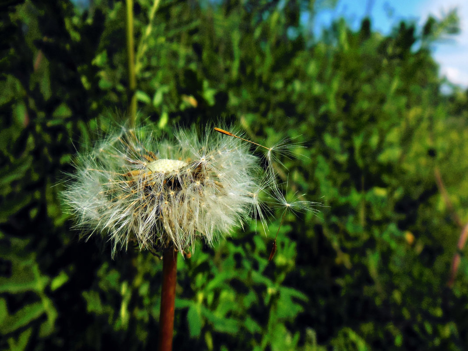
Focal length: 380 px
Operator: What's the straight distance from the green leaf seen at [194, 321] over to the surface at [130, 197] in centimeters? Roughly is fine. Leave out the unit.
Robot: 6
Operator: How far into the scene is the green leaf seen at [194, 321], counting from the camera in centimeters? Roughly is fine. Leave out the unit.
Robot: 14
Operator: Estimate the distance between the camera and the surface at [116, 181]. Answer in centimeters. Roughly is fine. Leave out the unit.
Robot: 12
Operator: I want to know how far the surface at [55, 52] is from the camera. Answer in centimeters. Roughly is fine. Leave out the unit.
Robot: 16
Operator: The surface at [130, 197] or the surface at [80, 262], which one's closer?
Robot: surface at [130, 197]
